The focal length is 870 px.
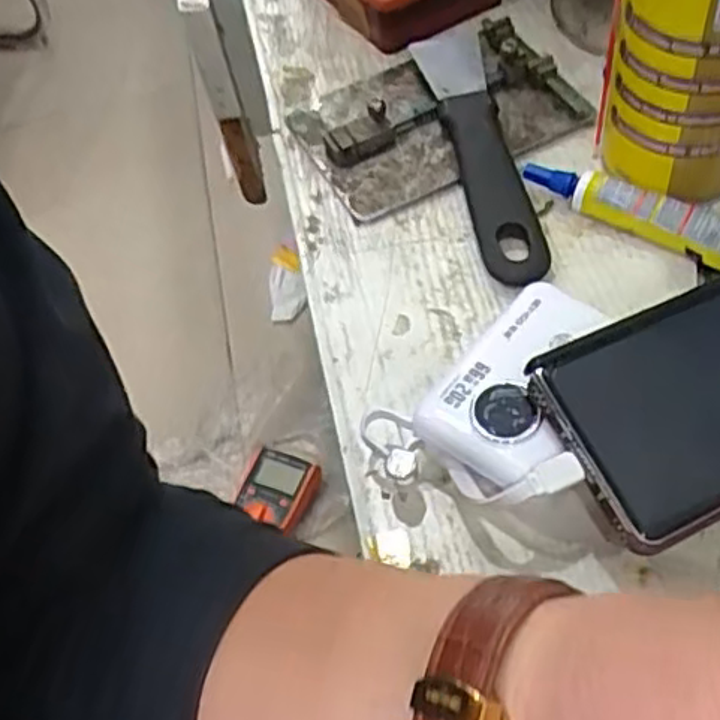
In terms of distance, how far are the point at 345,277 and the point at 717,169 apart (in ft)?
0.546

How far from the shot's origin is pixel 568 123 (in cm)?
42.1

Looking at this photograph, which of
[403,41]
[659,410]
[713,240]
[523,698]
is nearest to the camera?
[523,698]

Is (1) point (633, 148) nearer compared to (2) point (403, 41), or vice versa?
(1) point (633, 148)

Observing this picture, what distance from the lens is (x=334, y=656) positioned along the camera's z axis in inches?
8.95

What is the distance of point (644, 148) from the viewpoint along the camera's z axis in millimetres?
371

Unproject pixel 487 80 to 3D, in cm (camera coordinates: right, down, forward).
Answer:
(6.4, -13.9, 44.2)

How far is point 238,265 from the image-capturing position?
1.463 metres

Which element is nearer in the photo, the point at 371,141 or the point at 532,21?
the point at 371,141

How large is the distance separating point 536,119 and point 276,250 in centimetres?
102.8

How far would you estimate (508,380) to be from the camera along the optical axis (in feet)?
1.013

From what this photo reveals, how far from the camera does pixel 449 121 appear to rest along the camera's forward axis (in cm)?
42.2

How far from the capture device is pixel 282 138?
44.8 cm

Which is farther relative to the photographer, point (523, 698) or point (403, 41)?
point (403, 41)

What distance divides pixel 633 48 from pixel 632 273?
0.090 metres

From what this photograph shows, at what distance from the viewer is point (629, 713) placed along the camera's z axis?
0.150 metres

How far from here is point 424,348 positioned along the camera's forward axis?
0.358 meters

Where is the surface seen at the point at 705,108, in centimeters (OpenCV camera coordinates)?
(13.6, -9.8, 33.7)

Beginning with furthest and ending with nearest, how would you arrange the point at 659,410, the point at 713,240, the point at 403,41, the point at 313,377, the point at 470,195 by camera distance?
1. the point at 313,377
2. the point at 403,41
3. the point at 470,195
4. the point at 713,240
5. the point at 659,410

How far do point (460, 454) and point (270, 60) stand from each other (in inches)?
10.72

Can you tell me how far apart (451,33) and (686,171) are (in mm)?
159

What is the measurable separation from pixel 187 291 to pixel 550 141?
1.167 m

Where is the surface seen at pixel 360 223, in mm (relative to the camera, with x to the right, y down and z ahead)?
(1, -62, 403)
